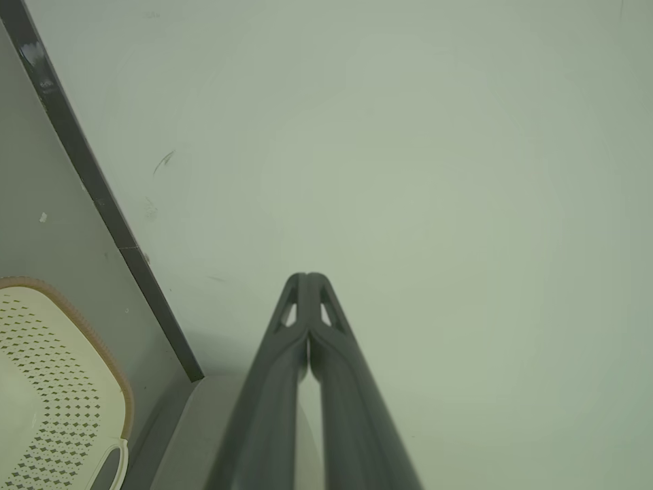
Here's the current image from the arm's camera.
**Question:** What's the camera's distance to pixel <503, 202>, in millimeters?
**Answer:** It's roughly 533mm from the lens.

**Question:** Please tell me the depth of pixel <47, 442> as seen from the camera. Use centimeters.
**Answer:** Estimated at 41.9cm.

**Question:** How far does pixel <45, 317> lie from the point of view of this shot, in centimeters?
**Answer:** About 36.2cm from the camera.

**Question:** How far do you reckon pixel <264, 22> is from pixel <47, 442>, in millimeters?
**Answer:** Looks like 643mm.

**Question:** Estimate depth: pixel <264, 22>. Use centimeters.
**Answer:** Approximately 41.8cm.

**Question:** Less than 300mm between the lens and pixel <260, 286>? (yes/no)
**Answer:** No

